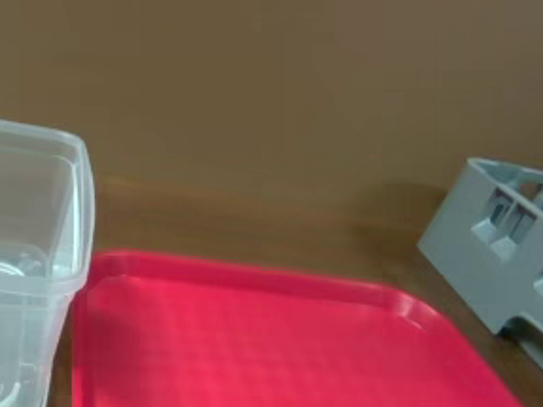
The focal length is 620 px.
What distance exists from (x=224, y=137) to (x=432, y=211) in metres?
0.262

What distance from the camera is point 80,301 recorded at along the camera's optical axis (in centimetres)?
39.8

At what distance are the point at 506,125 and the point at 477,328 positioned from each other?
0.819 ft

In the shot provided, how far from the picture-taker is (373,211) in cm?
71.4

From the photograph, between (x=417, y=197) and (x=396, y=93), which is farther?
(x=417, y=197)

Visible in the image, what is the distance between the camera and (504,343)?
0.546 m

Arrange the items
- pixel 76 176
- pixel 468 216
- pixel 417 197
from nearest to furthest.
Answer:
pixel 76 176 → pixel 468 216 → pixel 417 197

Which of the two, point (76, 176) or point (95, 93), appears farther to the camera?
point (95, 93)

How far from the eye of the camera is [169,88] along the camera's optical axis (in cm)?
58.1

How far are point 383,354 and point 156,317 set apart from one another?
0.558 feet

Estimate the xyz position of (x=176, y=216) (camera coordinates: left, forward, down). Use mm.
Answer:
(89, 569, 12)

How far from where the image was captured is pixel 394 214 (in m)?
0.725

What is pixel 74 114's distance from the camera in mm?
565

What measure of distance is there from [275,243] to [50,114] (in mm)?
244

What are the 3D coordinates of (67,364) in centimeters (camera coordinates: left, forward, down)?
(12.1, 34.5, 9.6)

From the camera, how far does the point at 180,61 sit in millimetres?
573

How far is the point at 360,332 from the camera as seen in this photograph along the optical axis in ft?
1.595

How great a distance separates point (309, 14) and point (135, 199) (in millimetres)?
231

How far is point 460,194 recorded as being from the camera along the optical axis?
0.638 metres

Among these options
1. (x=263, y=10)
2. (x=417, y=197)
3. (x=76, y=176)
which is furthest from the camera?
(x=417, y=197)

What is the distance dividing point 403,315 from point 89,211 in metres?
0.312

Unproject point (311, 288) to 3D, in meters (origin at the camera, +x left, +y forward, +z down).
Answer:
(-0.030, 0.509, 0.069)

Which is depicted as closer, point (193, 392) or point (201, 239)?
point (193, 392)
